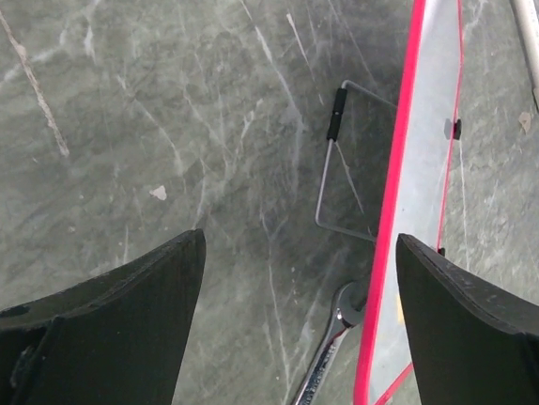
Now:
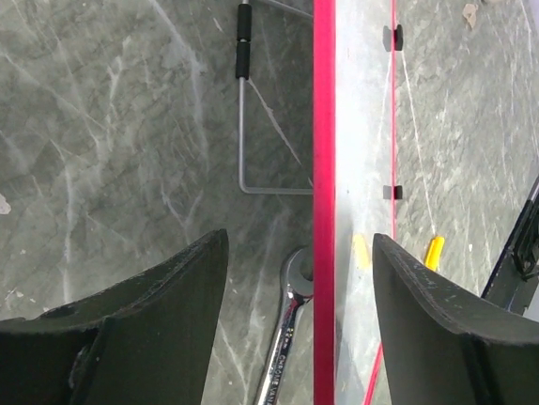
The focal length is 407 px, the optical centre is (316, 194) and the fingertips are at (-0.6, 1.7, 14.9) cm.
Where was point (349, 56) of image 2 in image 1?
[415, 140]
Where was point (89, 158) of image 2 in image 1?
[219, 175]
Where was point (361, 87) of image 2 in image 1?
[422, 166]
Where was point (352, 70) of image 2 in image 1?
[415, 151]
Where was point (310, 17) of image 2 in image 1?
[390, 103]
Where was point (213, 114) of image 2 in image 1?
[306, 162]
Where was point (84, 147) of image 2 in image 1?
[217, 167]
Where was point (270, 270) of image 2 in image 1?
[325, 293]
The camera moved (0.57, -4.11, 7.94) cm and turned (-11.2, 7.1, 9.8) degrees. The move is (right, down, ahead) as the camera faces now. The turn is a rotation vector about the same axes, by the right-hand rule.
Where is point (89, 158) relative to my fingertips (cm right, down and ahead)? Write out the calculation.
Same point in image 1: (219, 175)
Lens distortion: small
Corrected for the turn = (219, 175) rotated by (11.2, -7.1, -9.8) degrees = (152, 114)
Disparity in x = 152 - 89 = 63 px
Pixels from centre = 152 - 316 = -164 px
Depth = (focal length * move right - pixels from centre * move ahead) / disparity = (407 * 0.57 - (-164) * 7.94) / 63 = (231.99 - (-1302.16)) / 63 = 1534.15 / 63 = 24.4 cm
Right of the camera: about -13.8 cm
Down from the camera: about -2.2 cm
Offset = (right, down, depth) - fingertips = (-13.8, -2.2, 24.4) - (-0.6, 1.7, 14.9) = (-13.2, -3.9, 9.5) cm
Between the fingers? no
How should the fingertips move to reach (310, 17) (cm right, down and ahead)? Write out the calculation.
Same point in image 1: (390, 103)
Lens distortion: small
Corrected for the turn = (390, 103) rotated by (11.2, -7.1, -9.8) degrees = (318, 9)
Disparity in x = 318 - 310 = 8 px, too small to triangulate
Estimated depth: about 35.3 cm
Right of the camera = (x - centre x) * depth / focal length = (310 - 316) * 35.3 / 407 = -0.5 cm
Down from the camera = (y - centre y) * depth / focal length = (17 - 194) * 35.3 / 407 = -15.4 cm
Offset = (right, down, depth) - fingertips = (-0.5, -15.4, 35.3) - (-0.6, 1.7, 14.9) = (0.1, -17.1, 20.4) cm
Between the fingers? no
